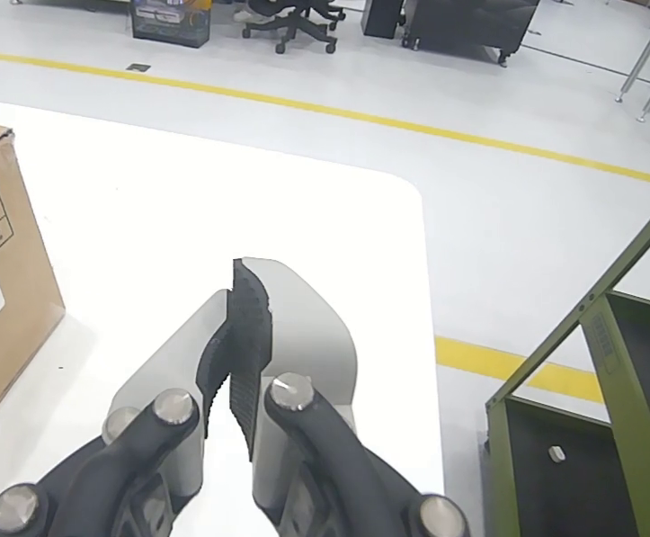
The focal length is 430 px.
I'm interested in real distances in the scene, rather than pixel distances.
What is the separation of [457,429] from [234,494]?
0.882m

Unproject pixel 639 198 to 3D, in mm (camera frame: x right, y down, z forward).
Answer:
(1386, -306, 2153)

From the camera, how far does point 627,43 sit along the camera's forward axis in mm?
4521

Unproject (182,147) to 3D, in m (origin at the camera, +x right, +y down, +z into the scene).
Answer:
(-0.192, -0.160, 0.564)

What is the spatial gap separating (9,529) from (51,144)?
23.47 inches

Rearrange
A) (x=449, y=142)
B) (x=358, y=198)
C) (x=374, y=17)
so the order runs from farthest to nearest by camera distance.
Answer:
(x=374, y=17)
(x=449, y=142)
(x=358, y=198)

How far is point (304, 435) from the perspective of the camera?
0.257 feet

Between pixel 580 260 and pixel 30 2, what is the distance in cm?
385.4

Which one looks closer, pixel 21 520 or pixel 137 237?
pixel 21 520

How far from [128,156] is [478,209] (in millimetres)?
1543

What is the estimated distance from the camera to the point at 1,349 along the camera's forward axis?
23.8cm

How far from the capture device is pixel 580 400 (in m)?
1.194

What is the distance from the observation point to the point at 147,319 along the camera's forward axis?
34.7cm

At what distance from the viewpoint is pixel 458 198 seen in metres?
1.846

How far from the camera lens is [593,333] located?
73.3 centimetres

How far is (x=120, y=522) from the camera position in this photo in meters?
0.060

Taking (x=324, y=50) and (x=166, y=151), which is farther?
(x=324, y=50)

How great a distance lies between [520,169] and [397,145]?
55.6cm

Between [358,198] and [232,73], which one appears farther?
[232,73]

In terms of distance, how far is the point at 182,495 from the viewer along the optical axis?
0.269 feet

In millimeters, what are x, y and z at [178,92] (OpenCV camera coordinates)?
(-751, -896, 2149)

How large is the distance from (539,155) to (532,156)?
54mm

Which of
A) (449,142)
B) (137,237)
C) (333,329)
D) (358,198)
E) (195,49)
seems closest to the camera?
(333,329)
